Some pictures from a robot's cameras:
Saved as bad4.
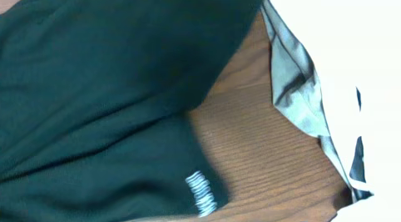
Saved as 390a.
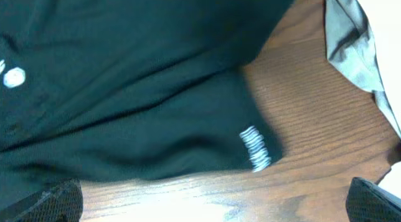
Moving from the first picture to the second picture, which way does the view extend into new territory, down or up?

Down

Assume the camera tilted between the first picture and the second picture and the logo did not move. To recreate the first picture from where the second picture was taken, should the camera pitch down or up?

Up

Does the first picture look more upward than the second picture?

Yes

